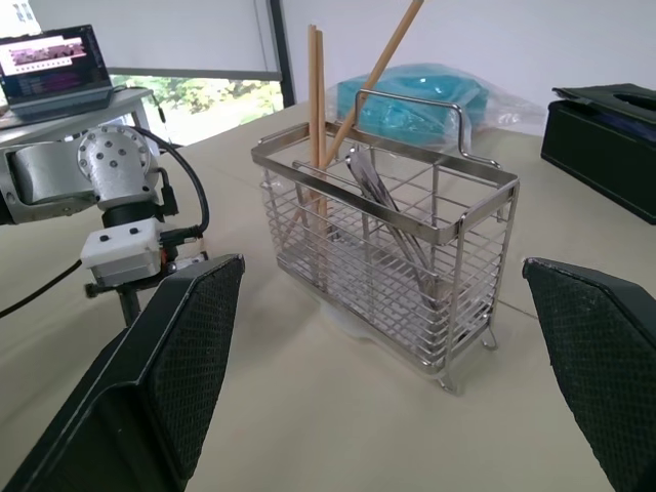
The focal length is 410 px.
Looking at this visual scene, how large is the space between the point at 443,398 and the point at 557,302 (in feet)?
0.718

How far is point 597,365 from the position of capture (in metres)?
0.074

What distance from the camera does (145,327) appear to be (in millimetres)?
65

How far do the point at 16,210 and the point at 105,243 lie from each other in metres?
0.105

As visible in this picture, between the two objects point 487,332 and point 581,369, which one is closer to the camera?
point 581,369

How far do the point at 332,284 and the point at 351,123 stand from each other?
0.468ft

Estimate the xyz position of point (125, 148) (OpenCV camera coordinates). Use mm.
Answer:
(-158, -78, 324)

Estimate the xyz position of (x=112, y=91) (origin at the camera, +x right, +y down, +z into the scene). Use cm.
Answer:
(-69.5, -51.0, 133.2)

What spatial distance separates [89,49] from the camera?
1308mm

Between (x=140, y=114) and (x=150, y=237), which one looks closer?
(x=150, y=237)

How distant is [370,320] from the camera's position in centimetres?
33.9

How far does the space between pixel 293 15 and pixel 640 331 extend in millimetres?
1225

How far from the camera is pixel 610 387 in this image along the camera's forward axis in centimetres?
7.0

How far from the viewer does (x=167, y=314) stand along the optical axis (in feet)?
0.221

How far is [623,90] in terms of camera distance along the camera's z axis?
0.502 meters

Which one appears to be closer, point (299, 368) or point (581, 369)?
point (581, 369)

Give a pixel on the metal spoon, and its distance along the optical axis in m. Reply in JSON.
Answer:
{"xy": [367, 176], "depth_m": 0.262}

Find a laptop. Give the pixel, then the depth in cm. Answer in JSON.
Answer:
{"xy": [56, 67], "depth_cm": 129.3}

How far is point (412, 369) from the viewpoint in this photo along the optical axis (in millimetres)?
306
